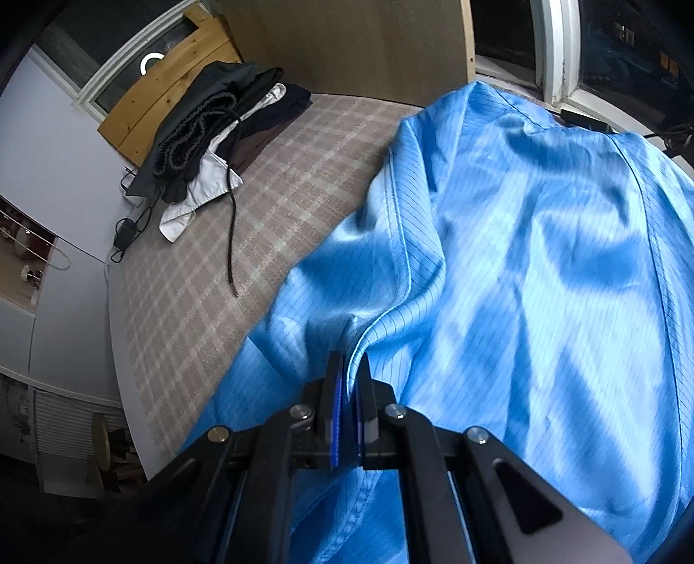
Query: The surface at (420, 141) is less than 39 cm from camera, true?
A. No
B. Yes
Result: B
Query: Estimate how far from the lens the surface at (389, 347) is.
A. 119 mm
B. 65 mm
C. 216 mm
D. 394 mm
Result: A
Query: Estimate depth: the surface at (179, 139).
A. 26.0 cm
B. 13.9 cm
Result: A
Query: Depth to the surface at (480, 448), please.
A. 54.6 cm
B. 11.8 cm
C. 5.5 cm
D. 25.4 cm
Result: C
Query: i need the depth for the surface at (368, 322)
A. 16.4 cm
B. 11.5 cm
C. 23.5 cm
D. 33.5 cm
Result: B
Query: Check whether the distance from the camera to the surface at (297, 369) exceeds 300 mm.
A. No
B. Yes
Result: A
